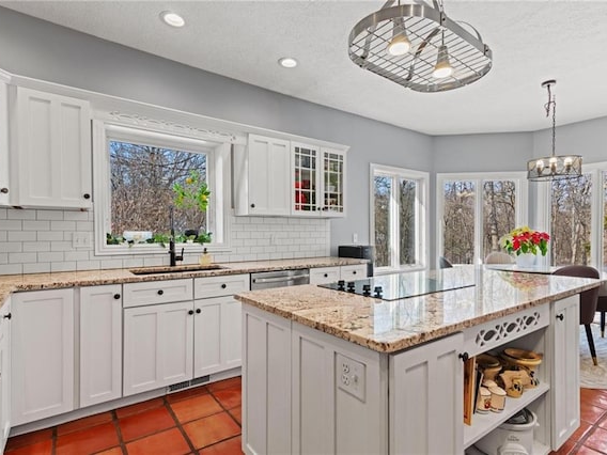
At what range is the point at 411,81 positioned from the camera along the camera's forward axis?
5.88 ft

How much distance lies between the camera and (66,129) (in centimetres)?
253

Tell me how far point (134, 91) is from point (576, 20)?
347 cm

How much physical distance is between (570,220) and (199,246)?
16.8ft

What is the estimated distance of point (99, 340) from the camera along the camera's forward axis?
238cm

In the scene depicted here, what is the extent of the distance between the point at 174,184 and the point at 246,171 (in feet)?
2.28

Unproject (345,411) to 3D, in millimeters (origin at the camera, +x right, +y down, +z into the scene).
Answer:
(153, 668, 1277)

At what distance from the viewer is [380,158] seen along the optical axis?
4995 mm

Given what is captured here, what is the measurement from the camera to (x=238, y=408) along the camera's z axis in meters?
2.52

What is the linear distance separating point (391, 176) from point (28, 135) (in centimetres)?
429

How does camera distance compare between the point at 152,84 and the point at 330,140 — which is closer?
the point at 152,84

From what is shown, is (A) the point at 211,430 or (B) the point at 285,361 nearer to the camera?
(B) the point at 285,361

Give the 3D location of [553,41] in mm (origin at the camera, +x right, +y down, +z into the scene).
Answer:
(1991, -1488, 2786)

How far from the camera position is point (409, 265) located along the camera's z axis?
18.2 feet

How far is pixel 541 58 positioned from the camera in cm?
307

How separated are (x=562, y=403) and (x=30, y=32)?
426 cm

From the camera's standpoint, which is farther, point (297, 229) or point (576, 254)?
point (576, 254)

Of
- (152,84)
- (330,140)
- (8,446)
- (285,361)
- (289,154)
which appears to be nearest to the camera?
(285,361)

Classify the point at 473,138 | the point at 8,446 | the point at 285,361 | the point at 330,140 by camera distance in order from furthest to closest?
1. the point at 473,138
2. the point at 330,140
3. the point at 8,446
4. the point at 285,361

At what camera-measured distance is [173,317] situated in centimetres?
266

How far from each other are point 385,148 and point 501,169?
6.39 feet

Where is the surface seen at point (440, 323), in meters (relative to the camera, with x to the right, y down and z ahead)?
(0.51, 0.36, 1.31)

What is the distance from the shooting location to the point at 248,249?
3.71 metres
